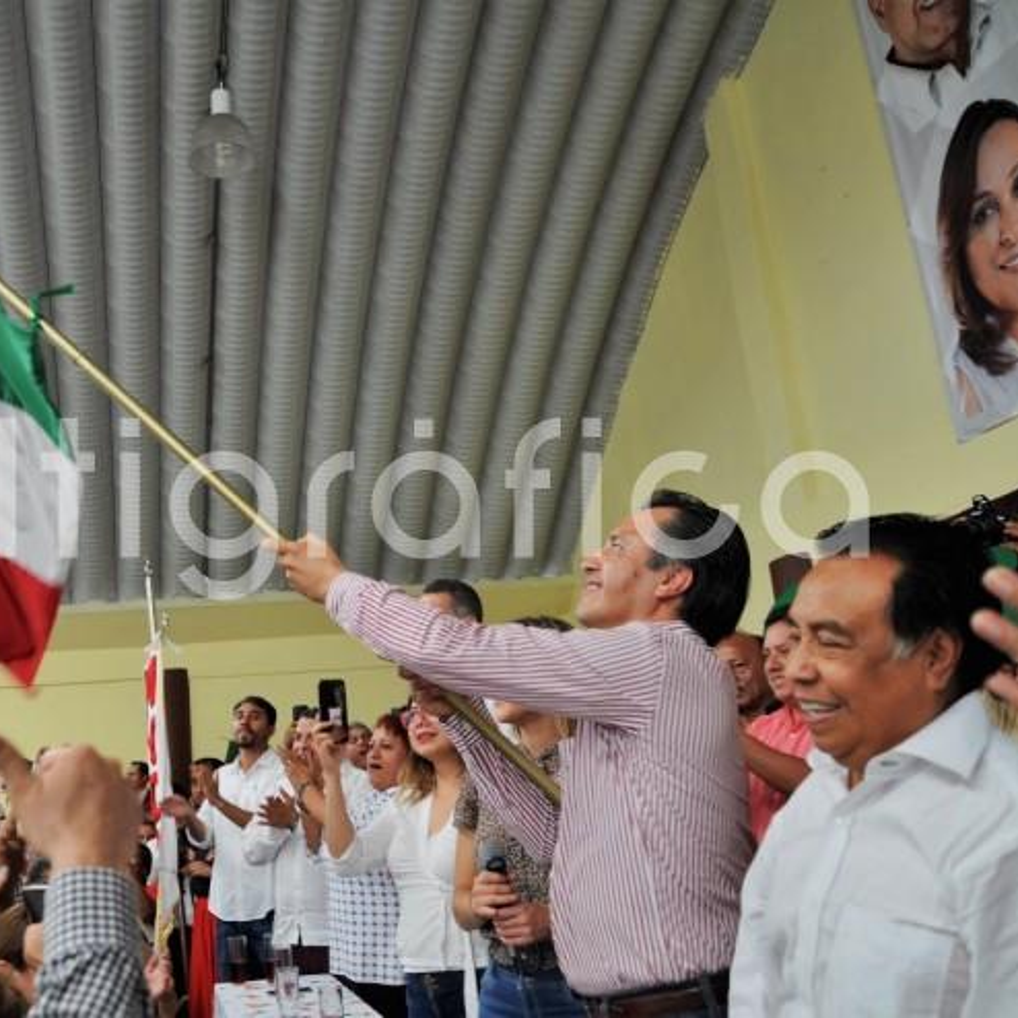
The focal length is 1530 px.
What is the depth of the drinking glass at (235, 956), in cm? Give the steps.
Opposite edges: (236, 935), (238, 982)
True span ≈ 15.9 cm
Span in the image = √((238 - 236)² + (982 - 935)²) = 47 px
Depth = focal length × true span / span in the image = 1530 × 15.9 / 47 = 517.6 cm
